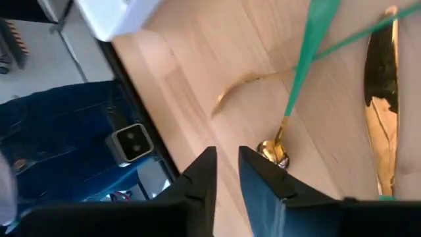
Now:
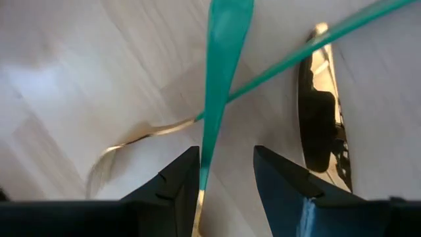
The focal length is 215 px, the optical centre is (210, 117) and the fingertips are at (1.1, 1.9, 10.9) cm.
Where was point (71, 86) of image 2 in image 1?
[207, 50]
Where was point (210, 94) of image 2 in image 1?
[302, 54]
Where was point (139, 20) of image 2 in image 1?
[261, 6]
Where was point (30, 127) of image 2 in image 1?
[175, 75]
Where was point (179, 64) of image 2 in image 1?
[283, 36]
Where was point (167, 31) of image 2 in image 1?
[279, 13]
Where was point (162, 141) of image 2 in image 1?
[263, 84]
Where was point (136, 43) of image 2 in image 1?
[256, 21]
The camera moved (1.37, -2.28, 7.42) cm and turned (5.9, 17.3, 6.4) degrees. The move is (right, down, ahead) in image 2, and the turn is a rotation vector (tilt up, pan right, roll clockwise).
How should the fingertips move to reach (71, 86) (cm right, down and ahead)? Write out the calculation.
In image 1: (207, 50)
Lens distortion: small
Corrected for the turn = (207, 50) rotated by (-5.9, -17.3, -6.4) degrees = (134, 75)
Disparity in x = 134 − 71 = 63 px
Pixels from centre = 134 − 210 = -76 px
Depth = (focal length × move right − pixels from centre × move ahead) / disparity = (215 × 1.37 − (-76) × 7.42) / 63 = (294.55 − (-563.92)) / 63 = 858.47 / 63 = 13.6 cm
Right of the camera = (x − centre x) × depth / focal length = (71 − 210) × 13.6 / 215 = -8.8 cm
Down from the camera = (y − centre y) × depth / focal length = (86 − 117) × 13.6 / 215 = -2.0 cm
Offset = (right, down, depth) − fingertips = (-8.8, -2.0, 13.6) − (1.1, 1.9, 10.9) = (-9.9, -3.9, 2.7) cm
Would the fingertips close on that exact spot? no
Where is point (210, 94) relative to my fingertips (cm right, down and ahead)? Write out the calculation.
In image 1: (302, 54)
Lens distortion: small
Corrected for the turn = (302, 54) rotated by (-5.9, -17.3, -6.4) degrees = (225, 76)
Disparity in y = 76 − 94 = -18 px
Pixels from centre = 76 − 117 = -41 px
Depth = (focal length × move down − pixels from centre × move ahead) / disparity = (215 × (-2.28) − (-41) × 7.42) / (-18) = (-490.2 − (-304.22)) / (-18) = -185.98 / (-18) = 10.3 cm
Right of the camera = (x − centre x) × depth / focal length = (210 − 210) × 10.3 / 215 = 0.0 cm
Down from the camera = (y − centre y) × depth / focal length = (94 − 117) × 10.3 / 215 = -1.1 cm
Offset = (right, down, depth) − fingertips = (0.0, -1.1, 10.3) − (1.1, 1.9, 10.9) = (-1.1, -3.0, -0.6) cm
Would the fingertips close on that exact spot? no
